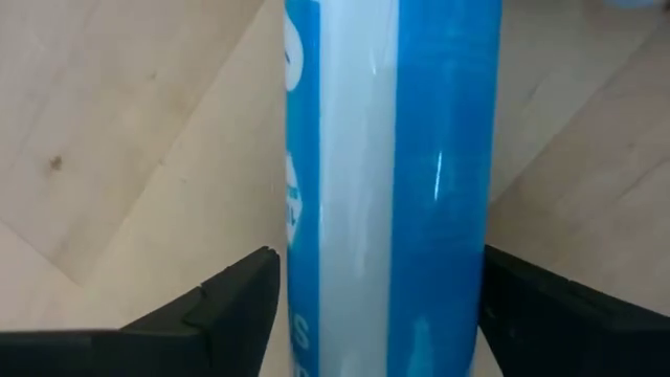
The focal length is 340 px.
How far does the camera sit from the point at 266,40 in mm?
101

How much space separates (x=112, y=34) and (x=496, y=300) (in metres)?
0.138

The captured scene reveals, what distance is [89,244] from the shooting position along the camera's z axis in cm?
12.0

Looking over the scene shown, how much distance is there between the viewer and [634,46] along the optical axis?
0.089m

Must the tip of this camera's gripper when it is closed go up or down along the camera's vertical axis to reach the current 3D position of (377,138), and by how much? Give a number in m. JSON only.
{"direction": "up", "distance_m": 0.029}

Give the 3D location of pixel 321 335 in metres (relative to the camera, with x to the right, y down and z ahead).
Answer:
(-0.003, 0.029, 0.067)

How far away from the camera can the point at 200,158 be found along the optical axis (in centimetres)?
11.0

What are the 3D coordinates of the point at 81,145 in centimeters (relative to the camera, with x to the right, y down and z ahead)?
(-8.8, -1.6, 11.4)

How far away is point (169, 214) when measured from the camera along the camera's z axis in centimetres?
11.4

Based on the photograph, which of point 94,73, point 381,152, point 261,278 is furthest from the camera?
point 94,73

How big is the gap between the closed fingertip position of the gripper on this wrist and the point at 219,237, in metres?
0.050

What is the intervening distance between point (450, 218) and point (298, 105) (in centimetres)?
3.6

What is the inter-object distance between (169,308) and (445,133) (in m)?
0.062

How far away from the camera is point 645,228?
3.78 inches

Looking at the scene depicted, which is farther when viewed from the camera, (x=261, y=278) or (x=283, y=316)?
(x=283, y=316)

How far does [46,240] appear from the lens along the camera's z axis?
0.122 meters

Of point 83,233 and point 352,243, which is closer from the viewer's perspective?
point 352,243

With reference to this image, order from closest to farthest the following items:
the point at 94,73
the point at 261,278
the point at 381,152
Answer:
the point at 381,152
the point at 261,278
the point at 94,73

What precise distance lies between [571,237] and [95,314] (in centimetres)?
16.4

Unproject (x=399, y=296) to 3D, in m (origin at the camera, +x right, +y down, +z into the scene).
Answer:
(0.012, 0.020, 0.065)

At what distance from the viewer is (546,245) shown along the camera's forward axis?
100 mm

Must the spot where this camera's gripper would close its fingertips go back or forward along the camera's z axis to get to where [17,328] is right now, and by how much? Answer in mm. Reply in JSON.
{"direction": "forward", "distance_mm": 20}

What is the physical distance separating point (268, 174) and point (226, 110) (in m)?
0.024

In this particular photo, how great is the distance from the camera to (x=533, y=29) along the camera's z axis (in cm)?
9.2

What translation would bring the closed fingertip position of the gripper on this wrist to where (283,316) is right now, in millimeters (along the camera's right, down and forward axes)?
(-29, 23, 6)

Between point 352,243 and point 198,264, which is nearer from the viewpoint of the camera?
point 352,243

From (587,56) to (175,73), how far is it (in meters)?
0.120
